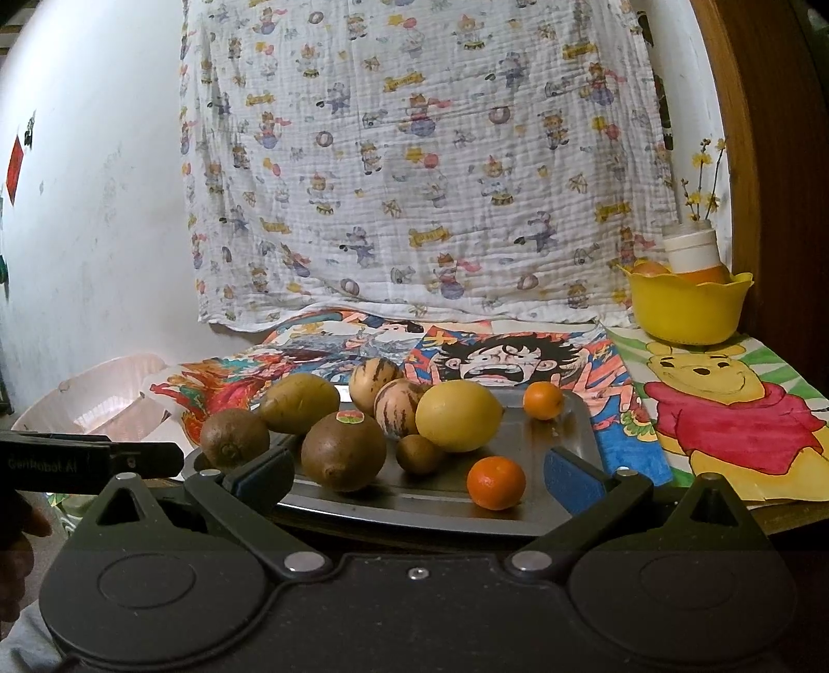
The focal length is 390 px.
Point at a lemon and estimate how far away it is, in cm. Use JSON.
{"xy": [459, 414], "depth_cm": 26.3}
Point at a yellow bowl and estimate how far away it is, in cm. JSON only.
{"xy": [677, 311], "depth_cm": 42.1}
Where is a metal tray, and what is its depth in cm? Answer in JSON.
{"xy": [436, 501], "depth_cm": 23.3}
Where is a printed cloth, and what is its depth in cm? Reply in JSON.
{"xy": [433, 160], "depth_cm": 58.7}
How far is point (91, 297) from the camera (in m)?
0.991
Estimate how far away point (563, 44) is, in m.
0.456
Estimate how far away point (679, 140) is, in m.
0.474
